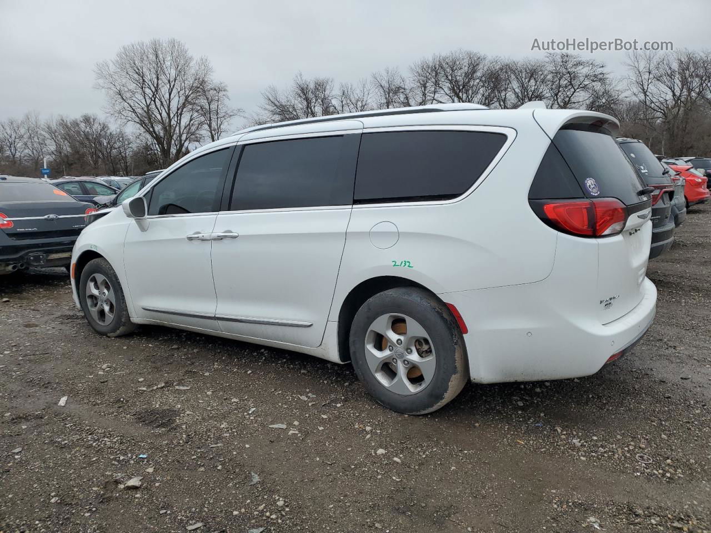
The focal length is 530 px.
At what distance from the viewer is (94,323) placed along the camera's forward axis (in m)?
5.06

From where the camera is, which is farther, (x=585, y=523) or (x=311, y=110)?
(x=311, y=110)

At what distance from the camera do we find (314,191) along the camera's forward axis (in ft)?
11.5

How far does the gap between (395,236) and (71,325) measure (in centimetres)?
408

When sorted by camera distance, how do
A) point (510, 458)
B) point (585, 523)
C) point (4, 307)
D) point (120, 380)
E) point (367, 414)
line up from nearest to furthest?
1. point (585, 523)
2. point (510, 458)
3. point (367, 414)
4. point (120, 380)
5. point (4, 307)

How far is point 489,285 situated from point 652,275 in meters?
5.15

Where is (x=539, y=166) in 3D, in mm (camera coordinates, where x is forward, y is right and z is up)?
(2752, 949, 517)

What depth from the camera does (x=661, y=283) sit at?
6.41 metres

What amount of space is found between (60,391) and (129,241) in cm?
139

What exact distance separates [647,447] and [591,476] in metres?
0.47

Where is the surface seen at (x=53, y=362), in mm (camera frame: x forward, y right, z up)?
(4371, -2475, -789)

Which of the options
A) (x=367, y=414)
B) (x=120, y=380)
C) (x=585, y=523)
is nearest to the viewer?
(x=585, y=523)

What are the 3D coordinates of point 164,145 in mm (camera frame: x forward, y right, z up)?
(57000, -20365, 12895)

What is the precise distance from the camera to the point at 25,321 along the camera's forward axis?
5.78 meters

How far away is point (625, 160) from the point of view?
337 cm

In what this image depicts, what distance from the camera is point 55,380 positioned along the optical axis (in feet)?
13.1

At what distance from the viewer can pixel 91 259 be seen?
202 inches

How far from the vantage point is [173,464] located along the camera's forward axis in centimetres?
281

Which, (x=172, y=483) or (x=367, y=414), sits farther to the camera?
(x=367, y=414)

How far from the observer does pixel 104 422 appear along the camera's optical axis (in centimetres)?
330

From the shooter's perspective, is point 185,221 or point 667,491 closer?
point 667,491

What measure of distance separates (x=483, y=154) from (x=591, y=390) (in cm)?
180

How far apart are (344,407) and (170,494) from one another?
1200 mm
